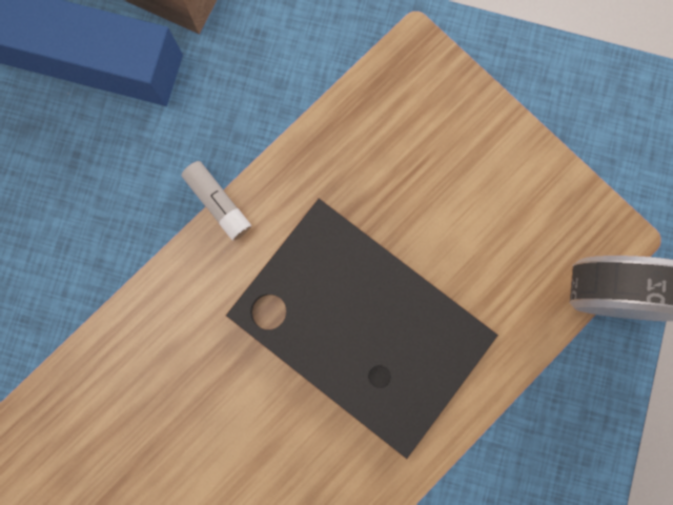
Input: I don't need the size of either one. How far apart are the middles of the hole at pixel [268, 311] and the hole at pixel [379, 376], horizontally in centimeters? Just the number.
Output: 9.6
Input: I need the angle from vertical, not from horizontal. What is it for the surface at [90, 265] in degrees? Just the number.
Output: 90
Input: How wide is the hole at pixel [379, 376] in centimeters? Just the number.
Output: 1.7
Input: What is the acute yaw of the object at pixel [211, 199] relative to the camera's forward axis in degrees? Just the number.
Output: 38
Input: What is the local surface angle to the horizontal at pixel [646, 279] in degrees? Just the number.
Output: 16
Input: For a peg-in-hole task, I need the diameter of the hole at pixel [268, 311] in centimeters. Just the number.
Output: 2.7
